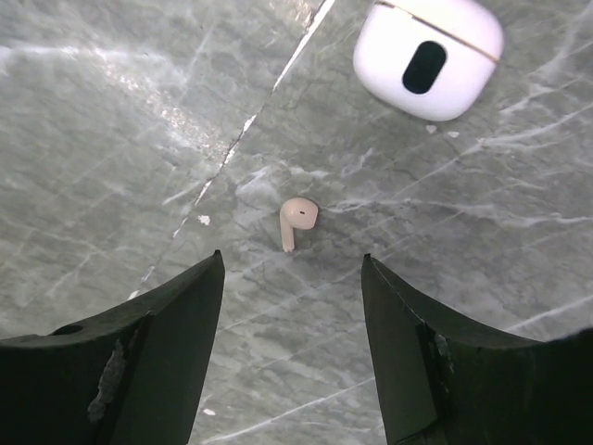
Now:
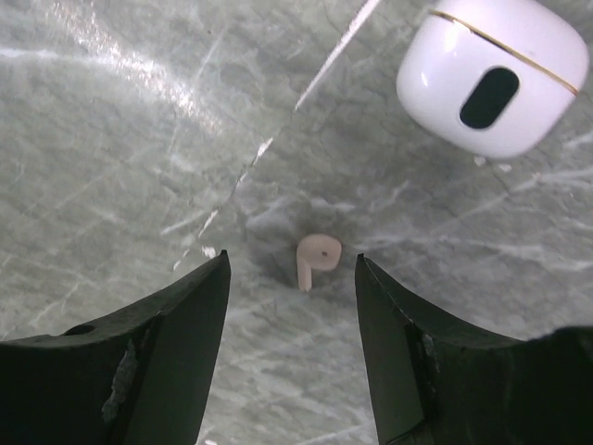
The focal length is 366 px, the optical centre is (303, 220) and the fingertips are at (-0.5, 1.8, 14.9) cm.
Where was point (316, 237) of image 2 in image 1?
[296, 200]
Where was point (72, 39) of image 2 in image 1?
[91, 37]
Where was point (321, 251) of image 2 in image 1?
[299, 211]
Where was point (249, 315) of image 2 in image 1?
[241, 279]
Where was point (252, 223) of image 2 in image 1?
[241, 192]
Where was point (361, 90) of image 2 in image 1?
[327, 71]
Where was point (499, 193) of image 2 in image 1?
[451, 157]
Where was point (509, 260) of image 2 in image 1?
[466, 219]
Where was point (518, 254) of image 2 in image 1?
[473, 213]
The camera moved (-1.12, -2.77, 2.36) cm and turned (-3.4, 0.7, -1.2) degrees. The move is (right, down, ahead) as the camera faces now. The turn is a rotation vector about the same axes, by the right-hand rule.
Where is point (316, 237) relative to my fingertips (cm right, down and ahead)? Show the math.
Same point in image 1: (296, 200)
Lens distortion: small
Without the rotation = (296, 200) rotated by (3.4, -0.7, 1.2) degrees = (292, 178)
Shift in y = 178 - 237 = -59 px
Pixels from centre = 178 - 220 = -42 px
Depth = (focal length * move down - pixels from centre * move ahead) / shift = (366 * (-2.77) - (-42) * 2.36) / (-59) = (-1013.82 - (-99.12)) / (-59) = -914.7 / (-59) = 15.5 cm
Right of the camera = (x - centre x) * depth / focal length = (316 - 303) * 15.5 / 366 = 0.6 cm
Down from the camera = (y - centre y) * depth / focal length = (237 - 220) * 15.5 / 366 = 0.7 cm
Offset = (right, down, depth) - fingertips = (0.6, 0.7, 15.5) - (-0.5, 1.8, 14.9) = (1.1, -1.1, 0.6) cm
Is that point where the fingertips would close? maybe
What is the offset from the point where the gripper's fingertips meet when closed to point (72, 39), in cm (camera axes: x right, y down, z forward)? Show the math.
Same point in image 1: (91, 37)
Lens distortion: small
Without the rotation = (91, 37) rotated by (3.4, -0.7, 1.2) degrees = (82, 3)
Shift in y = 3 - 39 = -36 px
Pixels from centre = 3 - 220 = -217 px
Depth = (focal length * move down - pixels from centre * move ahead) / shift = (366 * (-2.77) - (-217) * 2.36) / (-36) = (-1013.82 - (-512.12)) / (-36) = -501.7 / (-36) = 13.9 cm
Right of the camera = (x - centre x) * depth / focal length = (72 - 303) * 13.9 / 366 = -8.8 cm
Down from the camera = (y - centre y) * depth / focal length = (39 - 220) * 13.9 / 366 = -6.9 cm
Offset = (right, down, depth) - fingertips = (-8.8, -6.9, 13.9) - (-0.5, 1.8, 14.9) = (-8.3, -8.7, -1.0) cm
Is that point where the fingertips would close? no
